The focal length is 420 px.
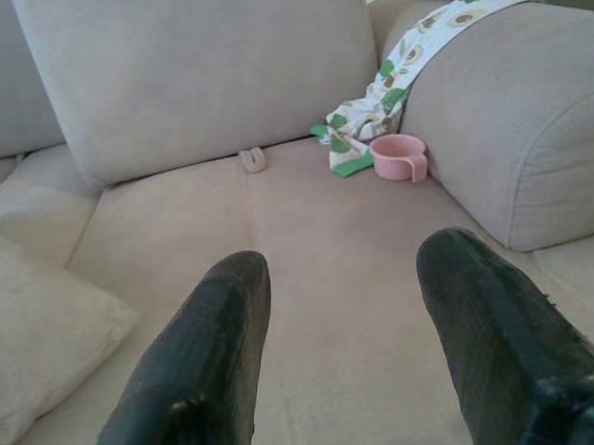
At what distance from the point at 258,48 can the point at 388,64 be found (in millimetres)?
227

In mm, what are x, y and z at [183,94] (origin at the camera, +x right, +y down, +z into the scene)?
(-202, -228, 755)

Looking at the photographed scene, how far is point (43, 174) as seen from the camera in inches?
38.30

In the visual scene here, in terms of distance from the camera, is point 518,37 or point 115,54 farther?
point 115,54

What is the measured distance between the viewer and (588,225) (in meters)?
0.419

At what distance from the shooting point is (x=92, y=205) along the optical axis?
80.6cm

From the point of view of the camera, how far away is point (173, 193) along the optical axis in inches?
28.67

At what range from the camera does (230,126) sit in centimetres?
77.8

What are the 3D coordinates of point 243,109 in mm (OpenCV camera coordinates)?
(-97, -203, 769)

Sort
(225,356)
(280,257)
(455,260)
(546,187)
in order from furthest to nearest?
(280,257), (546,187), (455,260), (225,356)

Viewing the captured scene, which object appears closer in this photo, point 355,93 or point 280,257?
point 280,257

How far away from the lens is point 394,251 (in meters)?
0.484

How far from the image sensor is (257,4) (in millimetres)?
726

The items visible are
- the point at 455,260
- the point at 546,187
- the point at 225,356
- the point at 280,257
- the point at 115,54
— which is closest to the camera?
the point at 225,356

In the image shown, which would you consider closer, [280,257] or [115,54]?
[280,257]

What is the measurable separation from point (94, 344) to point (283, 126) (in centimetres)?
50.7

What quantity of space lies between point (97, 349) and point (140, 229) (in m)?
0.272

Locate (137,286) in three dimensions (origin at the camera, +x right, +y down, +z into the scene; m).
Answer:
(-0.196, 0.079, 0.526)

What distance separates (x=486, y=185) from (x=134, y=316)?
39.1 cm

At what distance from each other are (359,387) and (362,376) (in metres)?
0.011

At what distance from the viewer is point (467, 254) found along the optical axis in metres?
0.084

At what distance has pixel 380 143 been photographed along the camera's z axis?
0.626 metres

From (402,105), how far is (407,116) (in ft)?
0.064
